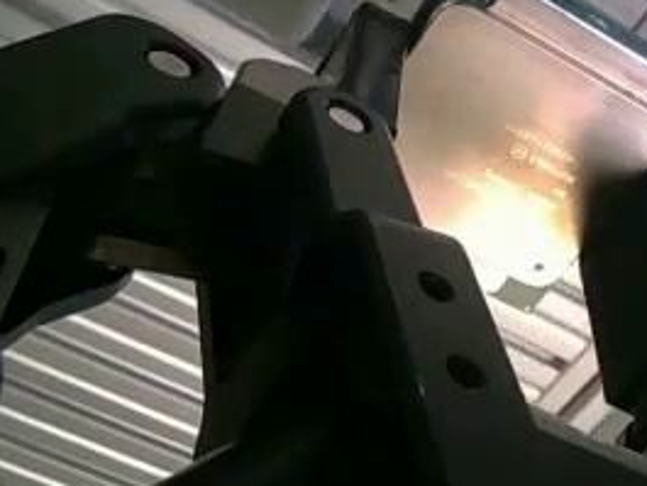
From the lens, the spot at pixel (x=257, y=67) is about 12.4 cm away.
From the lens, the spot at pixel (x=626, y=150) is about 13.3 cm away.
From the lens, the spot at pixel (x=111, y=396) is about 52.3 cm away.
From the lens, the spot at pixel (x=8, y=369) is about 51.9 cm away.
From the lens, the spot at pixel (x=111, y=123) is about 9.6 cm away.
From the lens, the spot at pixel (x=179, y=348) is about 49.7 cm away.
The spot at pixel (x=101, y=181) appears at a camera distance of 10.2 cm.
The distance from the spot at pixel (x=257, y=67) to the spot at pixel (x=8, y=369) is 42.9 cm.
